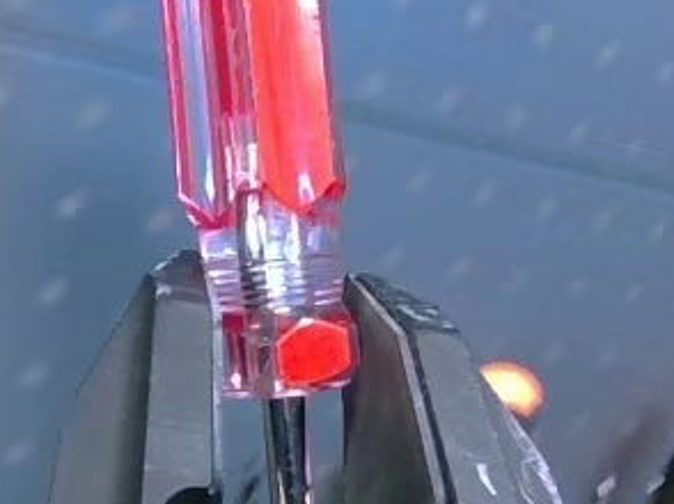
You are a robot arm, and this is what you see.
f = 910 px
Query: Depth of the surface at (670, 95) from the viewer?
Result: 0.295 m.
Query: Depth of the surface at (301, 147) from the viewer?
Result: 0.111 m.
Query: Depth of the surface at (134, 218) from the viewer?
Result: 0.234 m.
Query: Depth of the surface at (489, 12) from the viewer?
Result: 0.258 m.
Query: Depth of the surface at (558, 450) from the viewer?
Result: 0.329 m.
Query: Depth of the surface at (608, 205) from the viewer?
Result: 0.300 m.
